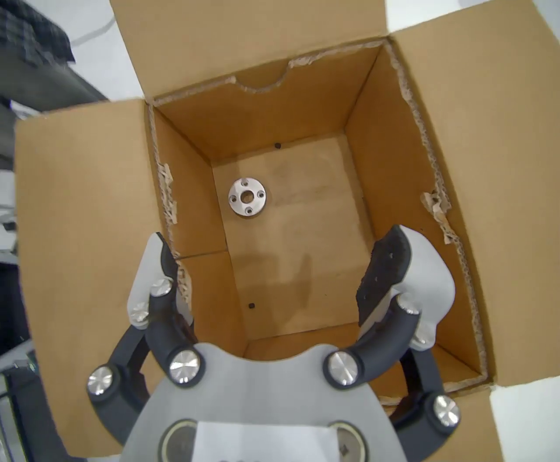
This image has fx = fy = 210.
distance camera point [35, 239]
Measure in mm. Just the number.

173

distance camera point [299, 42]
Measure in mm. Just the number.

164

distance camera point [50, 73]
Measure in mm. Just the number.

460

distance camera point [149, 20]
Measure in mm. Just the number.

156

